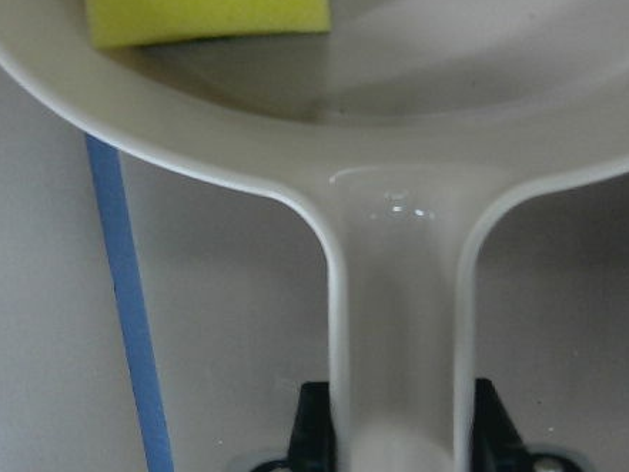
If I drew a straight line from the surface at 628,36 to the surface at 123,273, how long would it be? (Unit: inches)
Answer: approximately 6.6 in
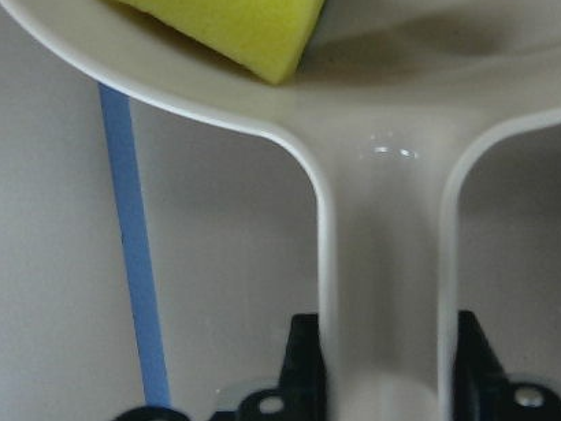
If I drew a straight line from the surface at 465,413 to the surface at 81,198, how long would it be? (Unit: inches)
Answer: approximately 6.2 in
